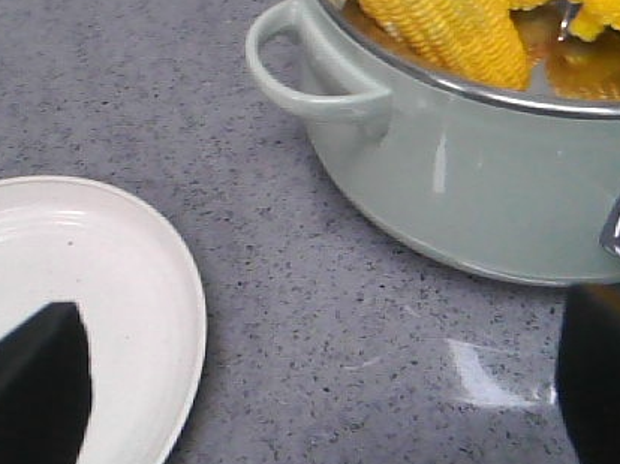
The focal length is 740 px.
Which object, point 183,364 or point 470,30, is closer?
point 470,30

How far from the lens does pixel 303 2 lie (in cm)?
30.5

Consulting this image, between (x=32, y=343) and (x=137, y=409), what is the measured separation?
245mm

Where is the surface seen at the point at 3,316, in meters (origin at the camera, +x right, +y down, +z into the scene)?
(-0.148, 0.040, 0.370)

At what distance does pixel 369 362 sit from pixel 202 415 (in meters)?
0.078

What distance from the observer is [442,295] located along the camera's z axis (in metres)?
0.366

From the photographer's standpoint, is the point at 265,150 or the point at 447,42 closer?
the point at 447,42

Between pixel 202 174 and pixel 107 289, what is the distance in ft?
0.284

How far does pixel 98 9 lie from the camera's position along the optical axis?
51.1 centimetres

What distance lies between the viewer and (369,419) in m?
0.337

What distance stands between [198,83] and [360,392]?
8.83 inches

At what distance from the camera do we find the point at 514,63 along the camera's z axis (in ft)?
1.061

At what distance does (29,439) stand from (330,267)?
284mm

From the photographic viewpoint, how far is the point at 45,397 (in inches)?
4.10

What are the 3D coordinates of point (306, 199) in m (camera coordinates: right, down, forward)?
(-0.002, -0.017, 0.404)

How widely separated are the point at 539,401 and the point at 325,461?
0.097 meters

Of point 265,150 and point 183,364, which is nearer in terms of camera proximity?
point 183,364

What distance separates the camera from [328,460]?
328mm

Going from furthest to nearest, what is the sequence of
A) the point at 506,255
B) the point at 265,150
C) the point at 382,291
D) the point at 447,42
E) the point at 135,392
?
the point at 265,150
the point at 382,291
the point at 135,392
the point at 506,255
the point at 447,42

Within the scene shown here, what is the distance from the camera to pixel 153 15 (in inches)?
19.82

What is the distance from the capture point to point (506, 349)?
349mm

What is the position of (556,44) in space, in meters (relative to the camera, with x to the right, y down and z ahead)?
(0.130, -0.099, 0.382)

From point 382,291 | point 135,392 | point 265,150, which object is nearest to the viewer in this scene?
point 135,392
